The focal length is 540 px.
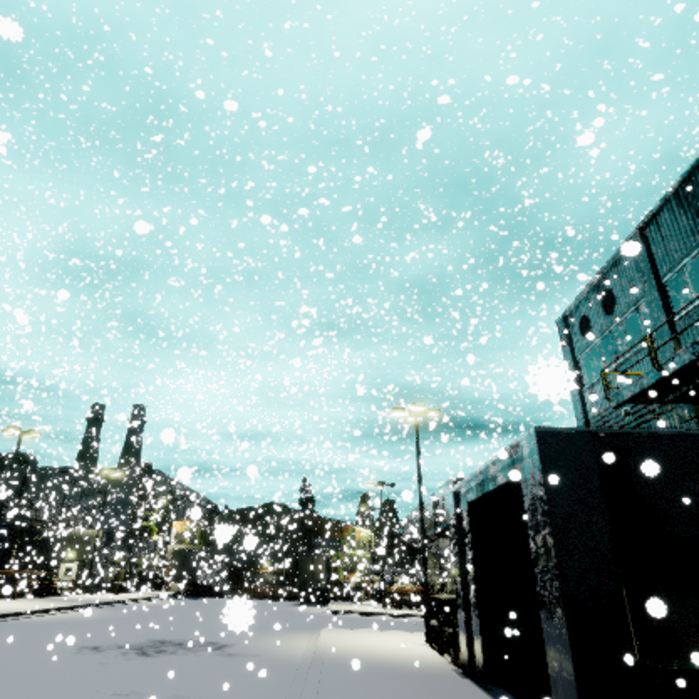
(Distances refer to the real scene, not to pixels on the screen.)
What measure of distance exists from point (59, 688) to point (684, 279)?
876 inches

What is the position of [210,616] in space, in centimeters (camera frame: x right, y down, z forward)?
(-899, 1654, 3498)

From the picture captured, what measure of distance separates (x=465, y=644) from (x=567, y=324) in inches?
694

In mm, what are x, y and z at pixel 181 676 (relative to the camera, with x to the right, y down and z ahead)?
(-4663, 8779, 15214)

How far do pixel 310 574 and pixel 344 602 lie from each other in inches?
250

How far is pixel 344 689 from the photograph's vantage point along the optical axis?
1341cm

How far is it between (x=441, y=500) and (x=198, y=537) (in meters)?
29.7

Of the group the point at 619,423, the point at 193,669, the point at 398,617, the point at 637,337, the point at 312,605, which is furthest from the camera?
the point at 312,605

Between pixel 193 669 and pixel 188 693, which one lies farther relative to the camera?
pixel 193 669

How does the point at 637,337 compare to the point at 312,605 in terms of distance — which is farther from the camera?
the point at 312,605

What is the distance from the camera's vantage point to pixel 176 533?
219 feet

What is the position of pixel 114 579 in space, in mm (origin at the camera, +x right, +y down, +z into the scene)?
(-21766, 20769, 49663)

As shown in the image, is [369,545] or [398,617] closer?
[398,617]

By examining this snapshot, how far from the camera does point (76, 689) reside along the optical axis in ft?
41.9

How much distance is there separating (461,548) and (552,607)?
7.51 metres

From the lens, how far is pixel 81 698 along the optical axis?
12.0 meters

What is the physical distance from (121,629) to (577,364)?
25045mm

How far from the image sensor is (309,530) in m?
67.4

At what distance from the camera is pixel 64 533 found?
50.8 ft

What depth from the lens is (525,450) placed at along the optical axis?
11.1 meters

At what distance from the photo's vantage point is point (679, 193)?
19557 mm

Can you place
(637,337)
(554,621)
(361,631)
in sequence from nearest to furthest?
1. (554,621)
2. (637,337)
3. (361,631)

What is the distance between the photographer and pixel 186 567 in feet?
168
